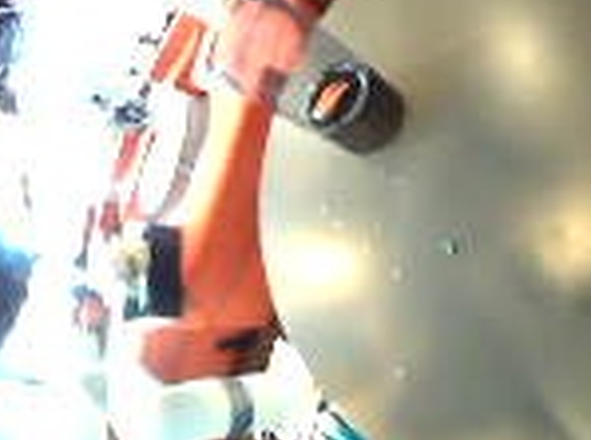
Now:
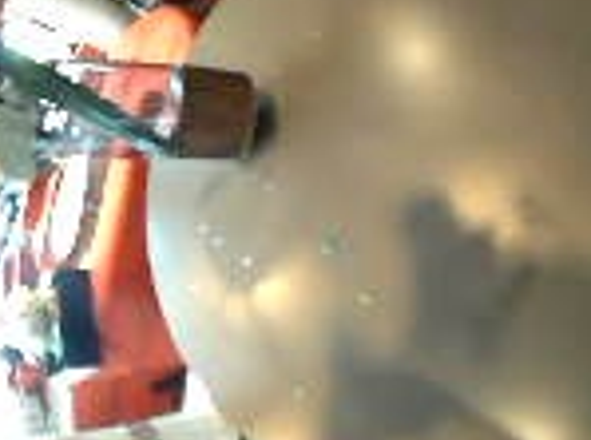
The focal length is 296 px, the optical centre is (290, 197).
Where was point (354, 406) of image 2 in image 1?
[442, 391]
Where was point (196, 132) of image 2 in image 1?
[334, 124]
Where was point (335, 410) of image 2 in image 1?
[423, 392]
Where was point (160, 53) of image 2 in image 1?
[270, 29]
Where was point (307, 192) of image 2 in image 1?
[431, 192]
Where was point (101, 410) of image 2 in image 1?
[171, 359]
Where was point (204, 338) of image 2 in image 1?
[309, 311]
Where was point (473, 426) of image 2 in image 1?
[540, 425]
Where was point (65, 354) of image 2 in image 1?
[150, 304]
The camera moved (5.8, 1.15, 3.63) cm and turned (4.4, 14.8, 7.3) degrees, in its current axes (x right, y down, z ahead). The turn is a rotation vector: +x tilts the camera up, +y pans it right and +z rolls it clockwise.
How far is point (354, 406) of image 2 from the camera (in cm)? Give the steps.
Same point in image 1: (442, 391)
Lens distortion: too large to triangulate
Depth by eye ≈ 24.4 cm
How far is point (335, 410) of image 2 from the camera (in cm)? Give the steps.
Same point in image 1: (423, 392)
Lens distortion: too large to triangulate
Depth by eye ≈ 25.4 cm
